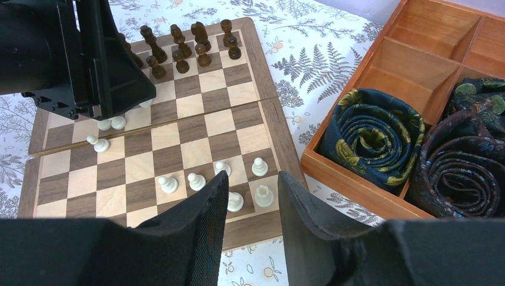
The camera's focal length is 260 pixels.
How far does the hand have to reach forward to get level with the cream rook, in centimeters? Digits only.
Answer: 3.0
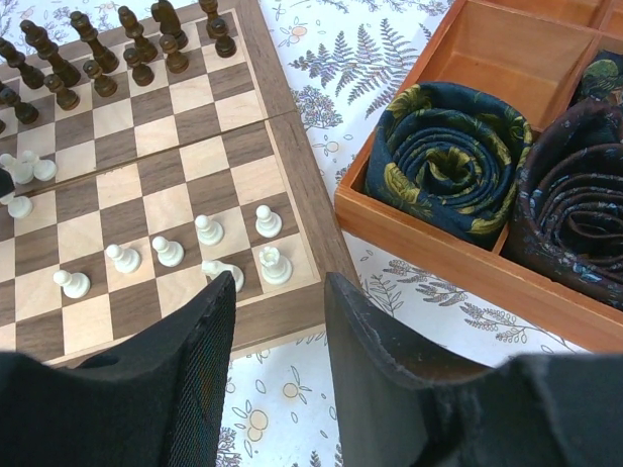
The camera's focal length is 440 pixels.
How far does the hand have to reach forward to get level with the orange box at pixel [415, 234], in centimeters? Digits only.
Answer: 6.5
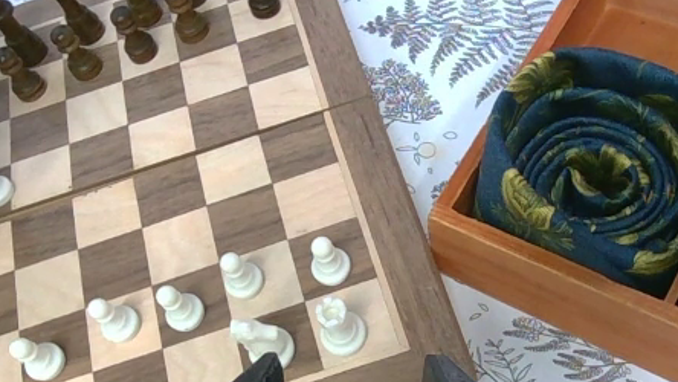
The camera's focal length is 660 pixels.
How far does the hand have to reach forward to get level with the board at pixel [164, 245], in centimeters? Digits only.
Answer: 11.8
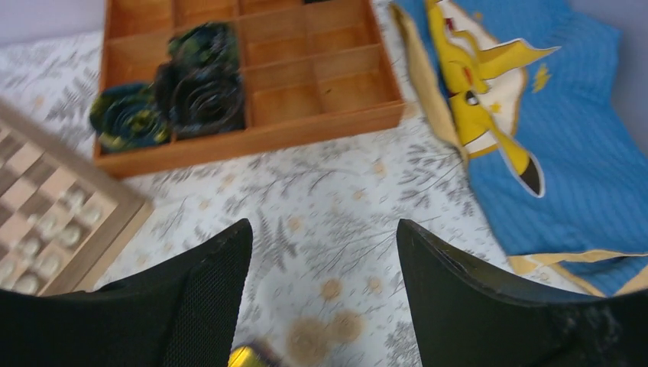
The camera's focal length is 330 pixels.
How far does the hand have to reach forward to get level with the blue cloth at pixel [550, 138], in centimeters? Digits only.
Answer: 20.9
